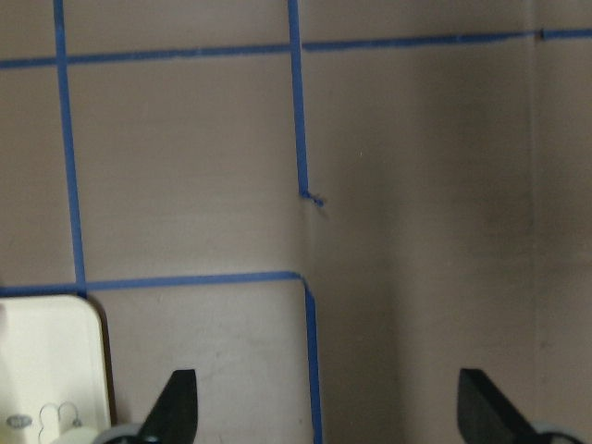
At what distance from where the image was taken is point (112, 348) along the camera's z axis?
1.496ft

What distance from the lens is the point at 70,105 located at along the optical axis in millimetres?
442

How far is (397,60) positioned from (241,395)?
0.39 meters

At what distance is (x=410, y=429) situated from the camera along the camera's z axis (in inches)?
18.20

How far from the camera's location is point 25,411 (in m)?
0.46

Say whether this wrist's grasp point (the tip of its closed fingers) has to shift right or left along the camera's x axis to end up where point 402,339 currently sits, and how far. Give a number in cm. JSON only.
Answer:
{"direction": "right", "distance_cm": 9.8}

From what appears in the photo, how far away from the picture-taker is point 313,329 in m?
0.46

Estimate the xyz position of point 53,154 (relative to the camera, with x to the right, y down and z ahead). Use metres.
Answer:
(-0.254, -0.072, 0.444)

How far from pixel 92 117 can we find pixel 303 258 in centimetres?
26.3

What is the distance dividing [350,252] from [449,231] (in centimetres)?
10.6

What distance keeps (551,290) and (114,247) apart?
1.520 feet

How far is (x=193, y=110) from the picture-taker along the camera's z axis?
0.44m

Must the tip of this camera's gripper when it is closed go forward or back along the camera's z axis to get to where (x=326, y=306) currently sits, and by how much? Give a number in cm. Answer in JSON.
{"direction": "forward", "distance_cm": 29.3}

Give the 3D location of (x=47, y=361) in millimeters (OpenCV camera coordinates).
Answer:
(-266, 146, 454)

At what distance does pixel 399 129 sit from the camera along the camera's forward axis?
443 millimetres

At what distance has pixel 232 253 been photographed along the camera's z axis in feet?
1.48

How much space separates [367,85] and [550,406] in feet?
1.30

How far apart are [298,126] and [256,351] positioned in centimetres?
24.2

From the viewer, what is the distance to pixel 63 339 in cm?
45.2

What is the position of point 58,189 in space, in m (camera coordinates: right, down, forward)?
(-0.249, -0.036, 0.446)

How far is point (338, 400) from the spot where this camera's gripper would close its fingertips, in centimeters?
32.9

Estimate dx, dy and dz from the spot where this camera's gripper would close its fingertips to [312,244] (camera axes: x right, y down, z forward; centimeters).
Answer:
(0.2, -3.6, 29.0)
